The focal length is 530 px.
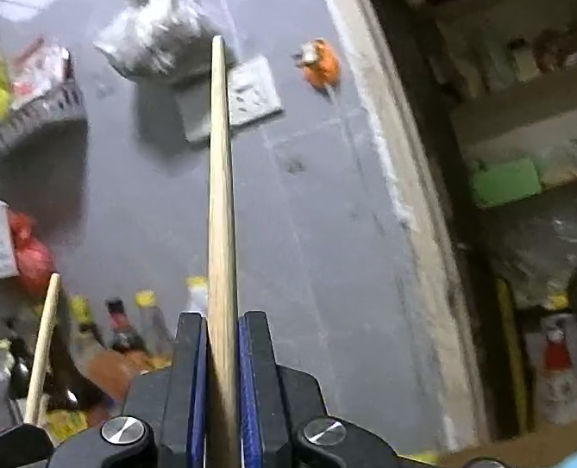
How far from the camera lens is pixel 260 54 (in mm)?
780

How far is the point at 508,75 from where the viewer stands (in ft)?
5.87

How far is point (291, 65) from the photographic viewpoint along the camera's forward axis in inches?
30.00

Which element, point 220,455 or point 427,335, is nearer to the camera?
point 220,455

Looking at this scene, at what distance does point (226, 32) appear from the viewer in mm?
796

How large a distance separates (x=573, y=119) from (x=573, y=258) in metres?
0.51

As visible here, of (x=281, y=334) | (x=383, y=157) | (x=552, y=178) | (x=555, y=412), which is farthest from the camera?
(x=552, y=178)

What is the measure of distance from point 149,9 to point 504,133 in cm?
151.0

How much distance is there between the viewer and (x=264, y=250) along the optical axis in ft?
2.69

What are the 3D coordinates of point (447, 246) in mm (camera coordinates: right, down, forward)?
(234, 20, 757)

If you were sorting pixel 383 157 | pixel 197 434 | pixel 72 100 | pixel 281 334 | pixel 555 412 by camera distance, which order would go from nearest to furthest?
1. pixel 197 434
2. pixel 383 157
3. pixel 281 334
4. pixel 72 100
5. pixel 555 412

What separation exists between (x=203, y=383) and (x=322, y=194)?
2.253ft

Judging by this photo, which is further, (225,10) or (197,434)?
(225,10)

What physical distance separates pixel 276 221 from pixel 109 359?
33.4cm

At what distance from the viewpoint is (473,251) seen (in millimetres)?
1450

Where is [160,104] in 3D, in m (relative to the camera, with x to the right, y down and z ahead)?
(-0.214, -0.219, 0.861)

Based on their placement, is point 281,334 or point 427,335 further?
point 281,334

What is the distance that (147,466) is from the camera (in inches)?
2.89

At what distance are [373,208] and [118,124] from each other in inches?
18.88

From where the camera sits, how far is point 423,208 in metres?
0.73

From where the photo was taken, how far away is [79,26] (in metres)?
0.92

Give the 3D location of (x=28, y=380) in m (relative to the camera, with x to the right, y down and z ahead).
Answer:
(-0.435, 0.260, 0.805)

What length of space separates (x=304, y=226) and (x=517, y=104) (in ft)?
4.62
